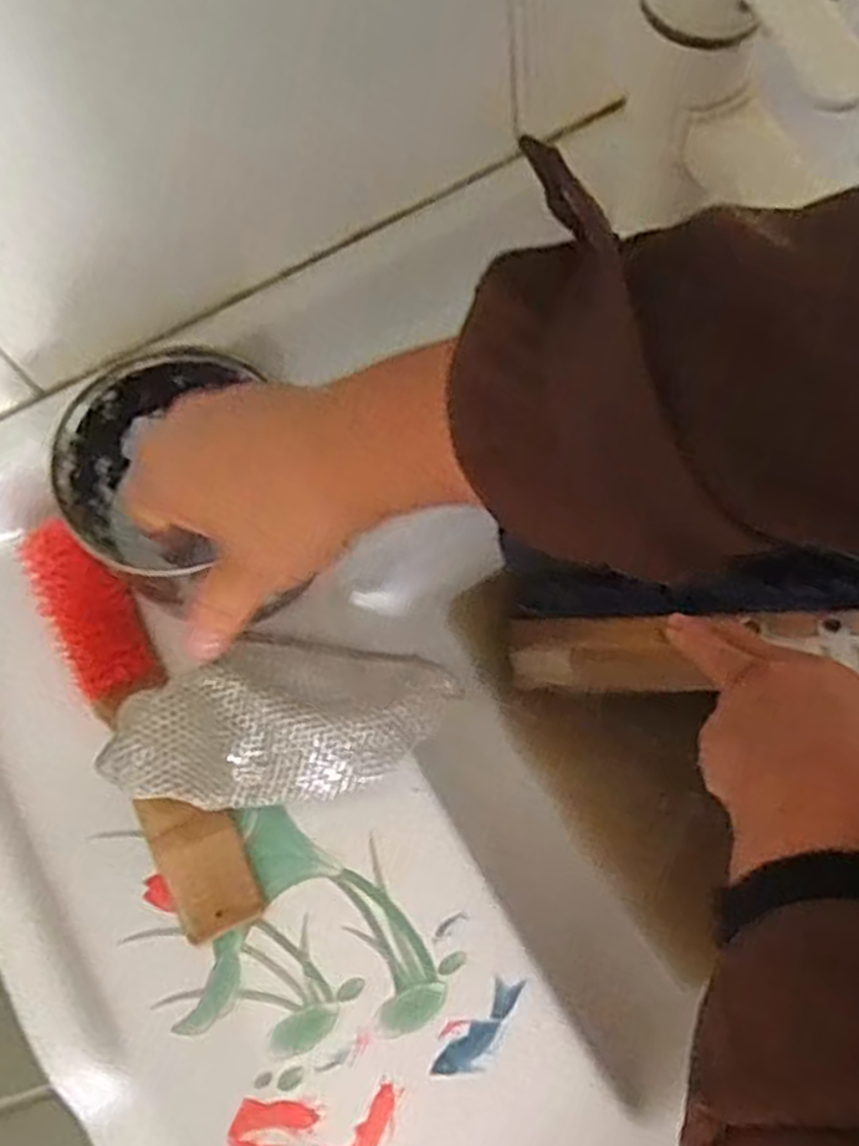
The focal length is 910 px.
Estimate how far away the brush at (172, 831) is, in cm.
40.6
